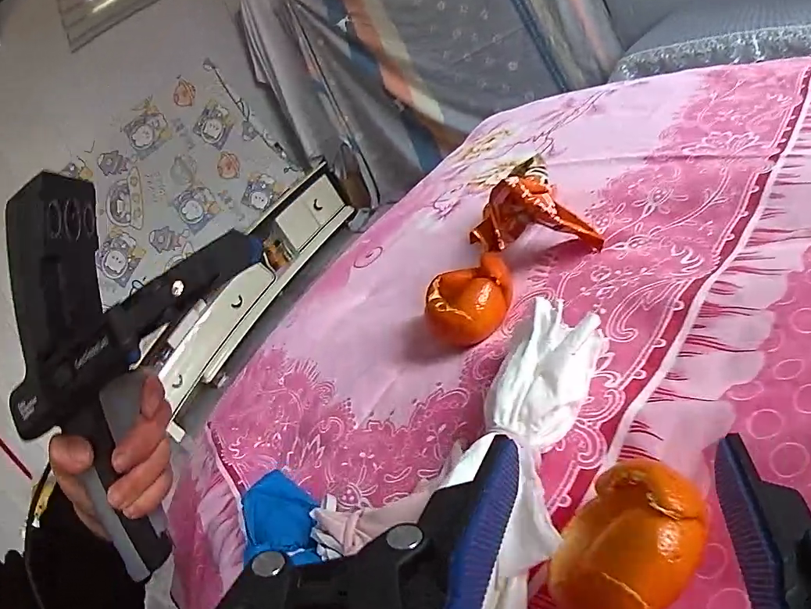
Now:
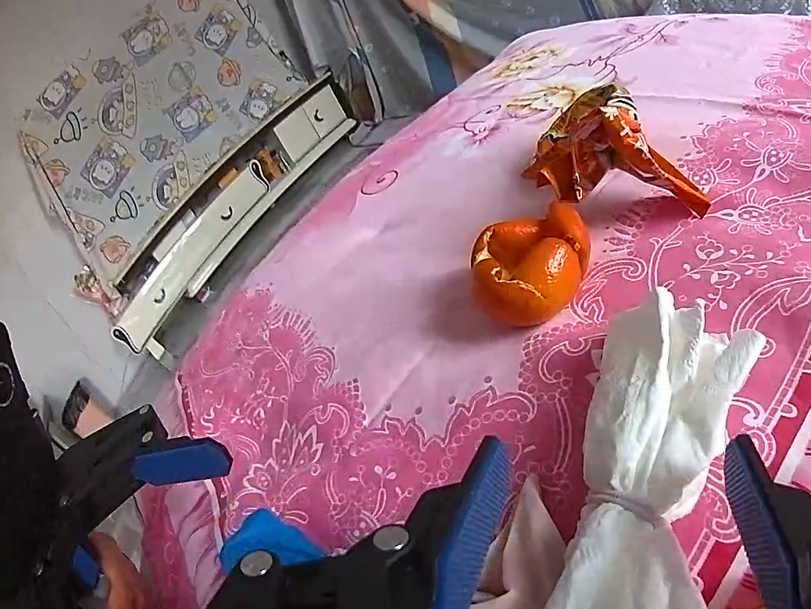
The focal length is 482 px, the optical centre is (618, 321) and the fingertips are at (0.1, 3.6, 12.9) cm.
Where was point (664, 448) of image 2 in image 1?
[528, 395]
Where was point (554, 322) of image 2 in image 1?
[487, 340]
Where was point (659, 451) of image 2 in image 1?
[525, 398]
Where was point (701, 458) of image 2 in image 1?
[551, 399]
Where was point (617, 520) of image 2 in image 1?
[492, 440]
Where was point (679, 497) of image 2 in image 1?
[538, 428]
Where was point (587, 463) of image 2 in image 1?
[485, 417]
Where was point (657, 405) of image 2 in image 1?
[525, 369]
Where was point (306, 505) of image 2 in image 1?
[310, 485]
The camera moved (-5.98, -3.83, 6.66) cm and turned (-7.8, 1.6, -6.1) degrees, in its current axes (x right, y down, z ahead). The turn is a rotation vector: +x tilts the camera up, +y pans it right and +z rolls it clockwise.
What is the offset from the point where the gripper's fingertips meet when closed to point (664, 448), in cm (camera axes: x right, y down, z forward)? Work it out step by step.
In image 1: (528, 395)
Lens distortion: small
Without the rotation = (528, 395) rotated by (7.8, -1.6, 6.1) degrees = (511, 319)
Parallax in x = 511 - 664 = -153 px
Pixels from centre = 511 - 618 = -107 px
Depth = (focal length * move right - pixels from centre * move ahead) / parallax = (482 * (-5.98) - (-107) * 6.66) / (-153) = (-2882.36 - (-712.62)) / (-153) = -2169.74 / (-153) = 14.2 cm
Right of the camera = (x - centre x) * depth / focal length = (664 - 618) * 14.2 / 482 = 1.4 cm
Down from the camera = (y - centre y) * depth / focal length = (448 - 321) * 14.2 / 482 = 3.7 cm
Offset = (right, down, depth) - fingertips = (1.4, 3.7, 14.2) - (0.1, 3.6, 12.9) = (1.3, 0.1, 1.3) cm
Is that point where the fingertips would close? maybe
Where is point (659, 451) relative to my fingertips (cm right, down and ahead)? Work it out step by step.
In image 1: (525, 398)
Lens distortion: small
Without the rotation = (525, 398) rotated by (7.8, -1.6, 6.1) degrees = (508, 321)
Parallax in x = 508 - 659 = -151 px
Pixels from centre = 508 - 618 = -110 px
Depth = (focal length * move right - pixels from centre * move ahead) / parallax = (482 * (-5.98) - (-110) * 6.66) / (-151) = (-2882.36 - (-732.6)) / (-151) = -2149.76 / (-151) = 14.2 cm
Right of the camera = (x - centre x) * depth / focal length = (659 - 618) * 14.2 / 482 = 1.2 cm
Down from the camera = (y - centre y) * depth / focal length = (451 - 321) * 14.2 / 482 = 3.8 cm
Offset = (right, down, depth) - fingertips = (1.2, 3.8, 14.2) - (0.1, 3.6, 12.9) = (1.1, 0.2, 1.3) cm
Is that point where the fingertips would close? maybe
